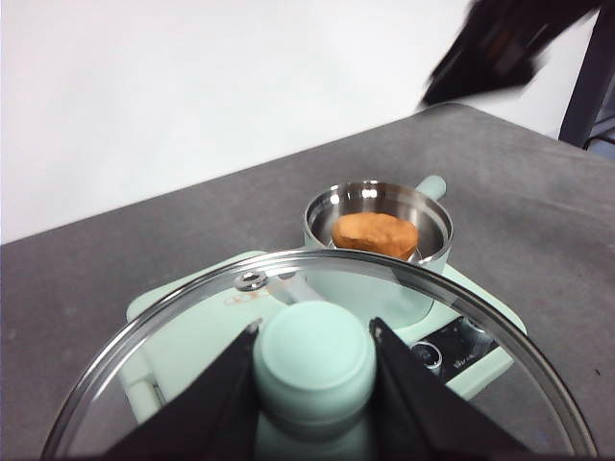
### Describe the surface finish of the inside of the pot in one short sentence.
The inside of the pot is smooth, shiny silver metal.

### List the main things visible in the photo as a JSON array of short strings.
["glass lid with a round knob", "metal pot", "orange-brown lump of food", "pale green cooking appliance", "dark tabletop", "white wall", "dark gripper fingers"]

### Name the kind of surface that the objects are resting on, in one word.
Table

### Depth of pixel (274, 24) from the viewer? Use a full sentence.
Pixel (274, 24) appears at a camera distance of 73.4 centimetres.

